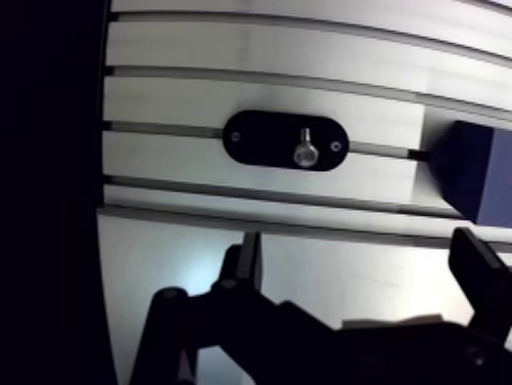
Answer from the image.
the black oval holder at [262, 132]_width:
4.3 centimeters
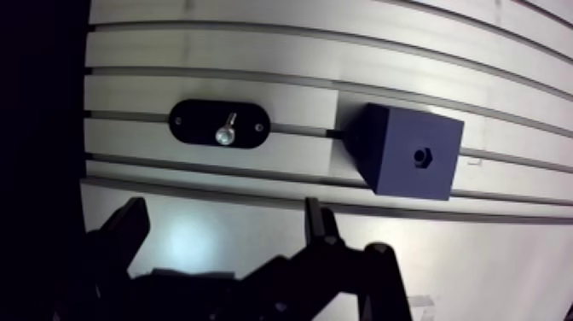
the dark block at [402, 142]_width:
7.4 centimeters
